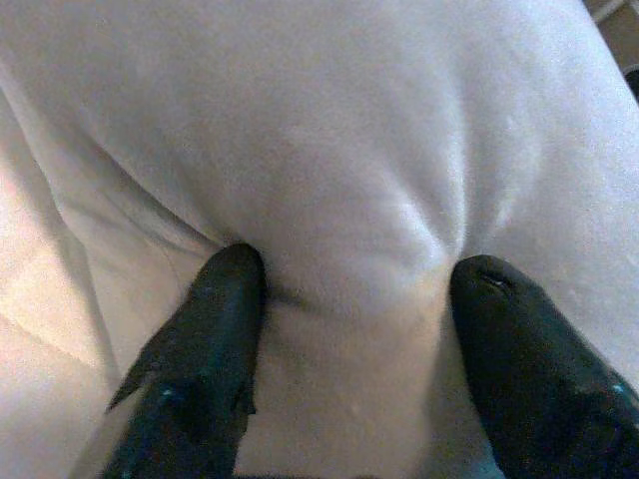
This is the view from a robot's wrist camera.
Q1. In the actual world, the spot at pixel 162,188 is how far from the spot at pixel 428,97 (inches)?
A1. 2.4

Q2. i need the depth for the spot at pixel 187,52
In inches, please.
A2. 3.1

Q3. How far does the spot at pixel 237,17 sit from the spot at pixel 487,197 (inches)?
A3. 2.5

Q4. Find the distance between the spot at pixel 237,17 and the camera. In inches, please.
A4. 3.0

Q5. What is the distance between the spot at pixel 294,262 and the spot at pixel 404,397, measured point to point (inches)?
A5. 1.4

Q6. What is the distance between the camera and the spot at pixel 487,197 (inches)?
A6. 3.7

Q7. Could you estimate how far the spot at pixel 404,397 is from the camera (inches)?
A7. 3.3

